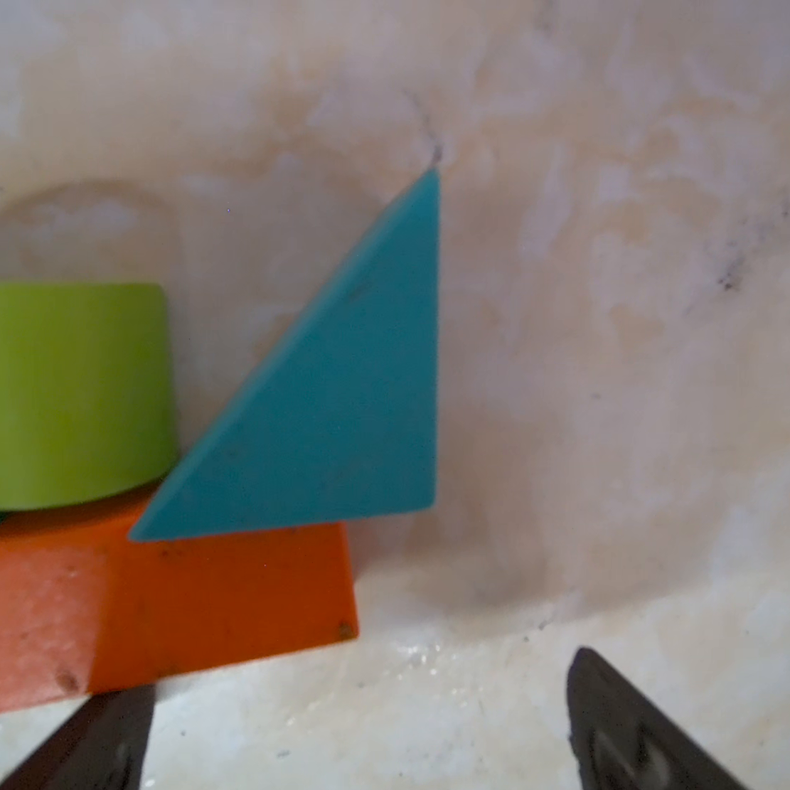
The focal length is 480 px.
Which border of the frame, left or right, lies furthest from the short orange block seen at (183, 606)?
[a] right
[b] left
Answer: [a] right
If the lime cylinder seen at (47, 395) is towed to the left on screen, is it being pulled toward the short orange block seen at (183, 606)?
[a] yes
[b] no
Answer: [b] no
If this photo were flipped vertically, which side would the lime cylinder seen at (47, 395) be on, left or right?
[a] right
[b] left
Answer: [b] left
